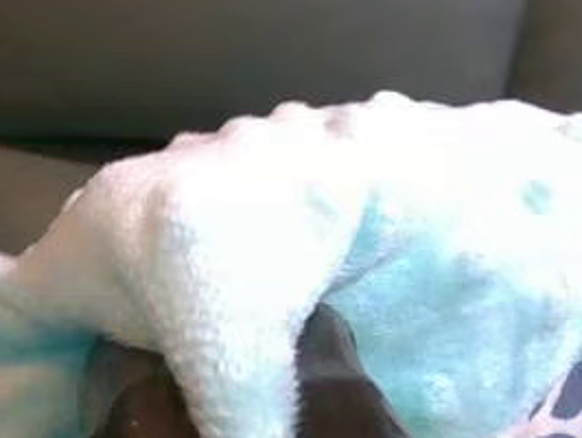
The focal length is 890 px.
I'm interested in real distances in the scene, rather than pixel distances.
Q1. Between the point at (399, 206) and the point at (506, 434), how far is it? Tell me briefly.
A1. Best guess: 50 mm.

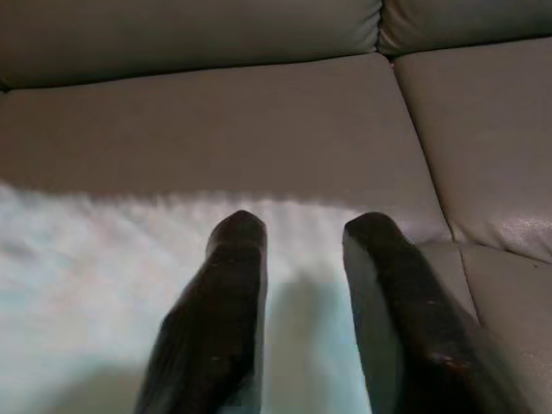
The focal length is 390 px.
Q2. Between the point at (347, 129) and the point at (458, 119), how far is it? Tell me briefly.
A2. Best guess: 121 mm.

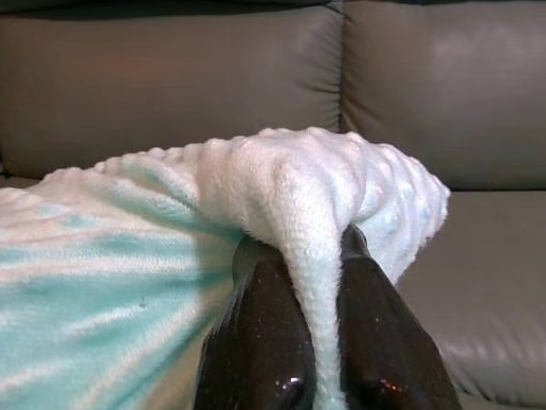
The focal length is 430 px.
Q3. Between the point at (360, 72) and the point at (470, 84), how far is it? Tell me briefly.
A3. Best guess: 159 mm.

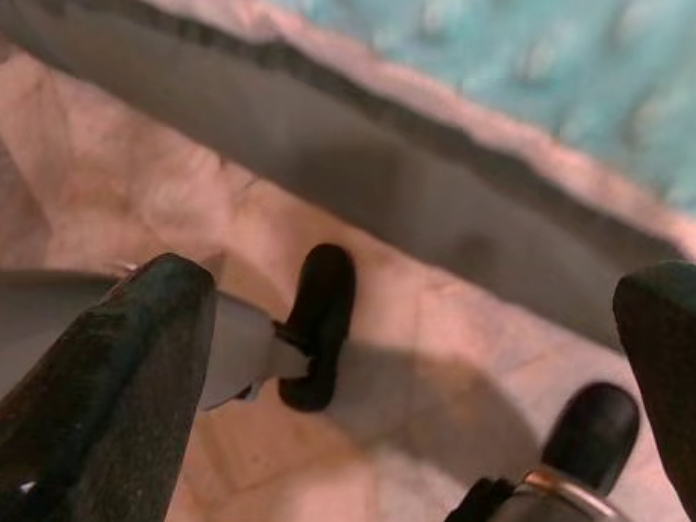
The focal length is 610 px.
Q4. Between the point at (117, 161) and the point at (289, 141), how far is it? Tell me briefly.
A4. Best guess: 671 mm.

